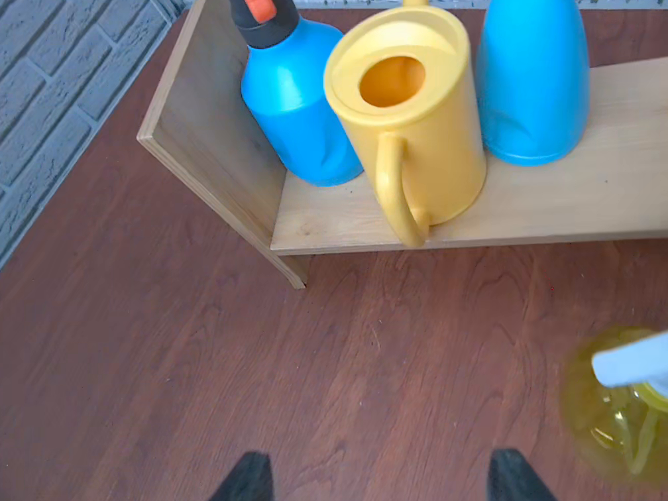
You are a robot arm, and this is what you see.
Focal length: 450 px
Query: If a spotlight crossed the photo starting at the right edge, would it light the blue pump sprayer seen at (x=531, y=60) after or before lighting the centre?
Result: before
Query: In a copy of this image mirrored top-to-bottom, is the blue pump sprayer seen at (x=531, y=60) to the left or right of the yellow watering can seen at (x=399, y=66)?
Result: right
